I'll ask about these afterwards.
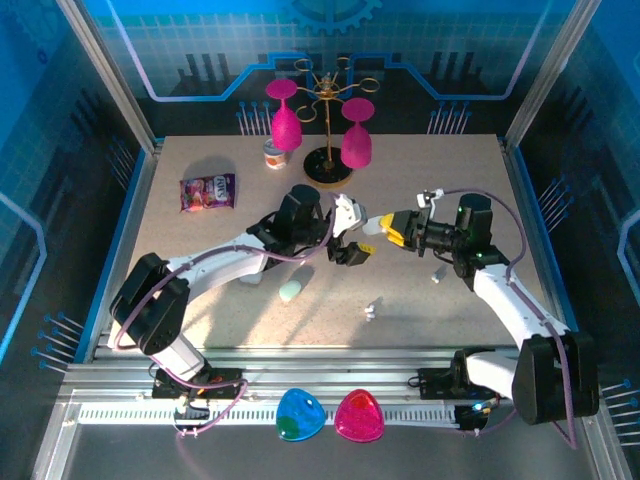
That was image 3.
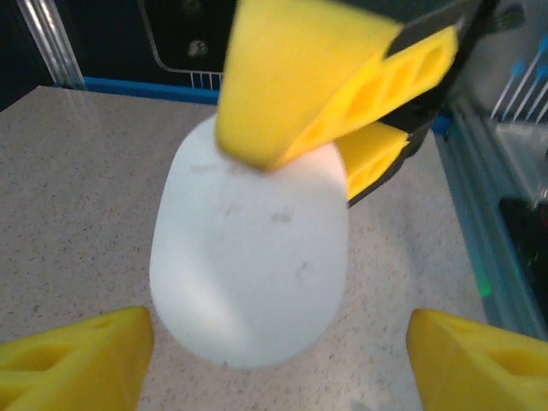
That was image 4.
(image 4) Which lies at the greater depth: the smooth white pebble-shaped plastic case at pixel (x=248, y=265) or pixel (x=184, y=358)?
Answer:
pixel (x=184, y=358)
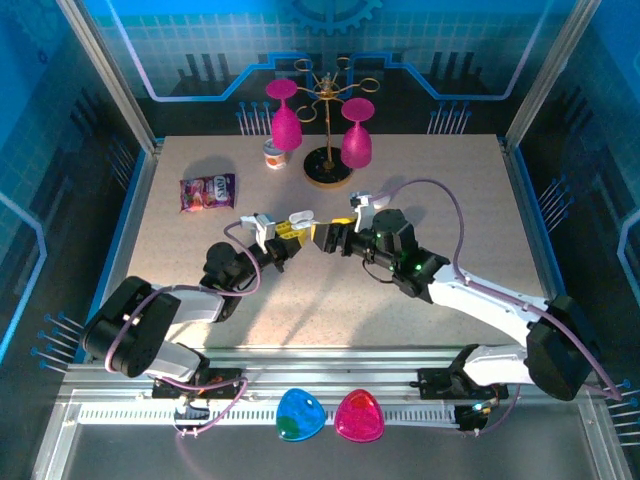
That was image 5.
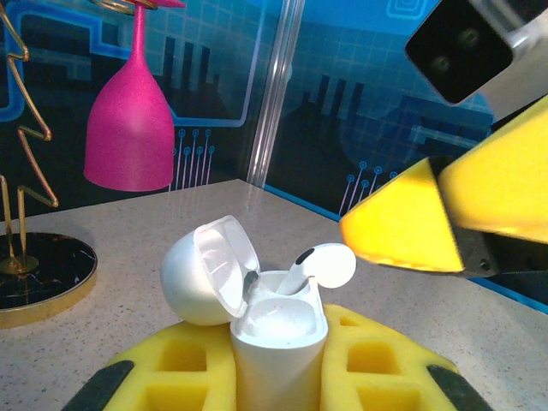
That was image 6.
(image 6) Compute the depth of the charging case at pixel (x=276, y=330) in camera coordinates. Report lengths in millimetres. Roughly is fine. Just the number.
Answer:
68
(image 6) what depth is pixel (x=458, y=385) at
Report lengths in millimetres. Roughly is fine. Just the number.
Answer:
56
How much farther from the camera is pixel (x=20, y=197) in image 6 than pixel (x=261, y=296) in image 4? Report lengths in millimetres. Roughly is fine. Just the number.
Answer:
274
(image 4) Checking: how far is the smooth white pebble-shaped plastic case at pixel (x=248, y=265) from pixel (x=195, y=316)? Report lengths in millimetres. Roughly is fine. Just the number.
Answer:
13
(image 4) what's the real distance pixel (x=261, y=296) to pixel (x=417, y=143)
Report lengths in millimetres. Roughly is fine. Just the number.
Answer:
89
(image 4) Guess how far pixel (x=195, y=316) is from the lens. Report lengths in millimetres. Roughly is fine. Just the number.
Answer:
62
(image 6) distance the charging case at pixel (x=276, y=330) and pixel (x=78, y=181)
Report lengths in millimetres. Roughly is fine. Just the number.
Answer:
582
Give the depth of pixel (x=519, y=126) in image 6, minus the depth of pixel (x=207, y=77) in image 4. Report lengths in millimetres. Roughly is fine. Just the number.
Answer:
-542
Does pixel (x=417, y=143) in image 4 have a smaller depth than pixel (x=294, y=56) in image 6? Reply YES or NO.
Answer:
YES
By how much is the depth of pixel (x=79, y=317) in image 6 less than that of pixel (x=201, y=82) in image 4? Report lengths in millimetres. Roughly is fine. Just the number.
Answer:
283
